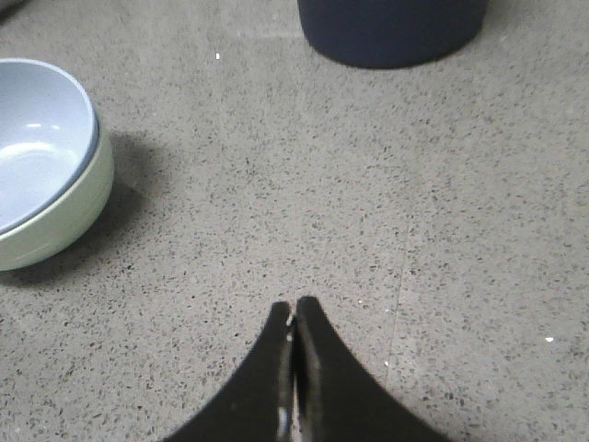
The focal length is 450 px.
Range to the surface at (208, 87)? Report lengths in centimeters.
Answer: 39.0 cm.
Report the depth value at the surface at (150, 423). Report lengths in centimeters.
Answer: 22.4 cm.
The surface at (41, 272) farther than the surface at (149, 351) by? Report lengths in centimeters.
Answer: 4.6 cm.
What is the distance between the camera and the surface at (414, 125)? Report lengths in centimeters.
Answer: 32.3 cm.
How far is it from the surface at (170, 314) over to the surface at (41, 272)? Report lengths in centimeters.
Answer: 9.9 cm.
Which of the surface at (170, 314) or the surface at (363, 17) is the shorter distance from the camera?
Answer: The surface at (170, 314).
